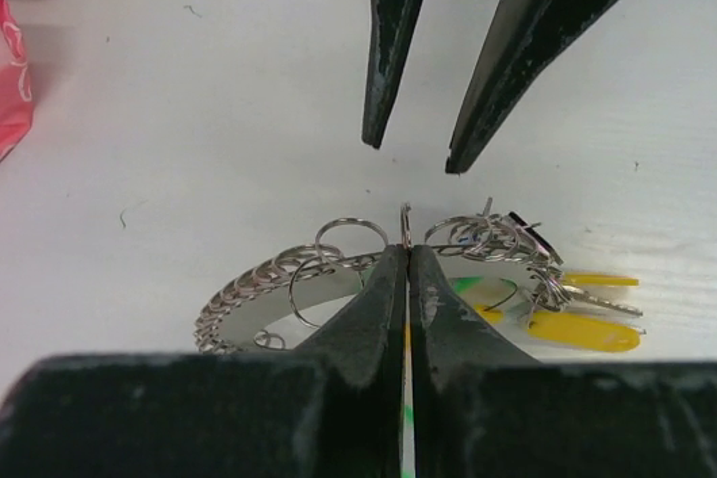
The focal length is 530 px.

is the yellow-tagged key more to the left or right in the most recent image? Right.
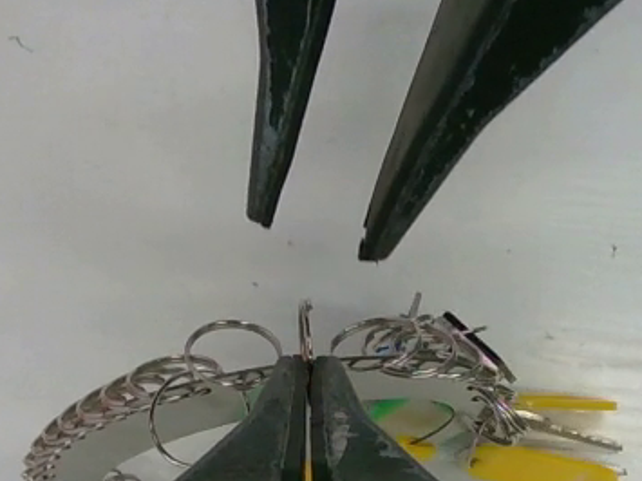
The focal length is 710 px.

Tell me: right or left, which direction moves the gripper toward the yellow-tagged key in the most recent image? Right.
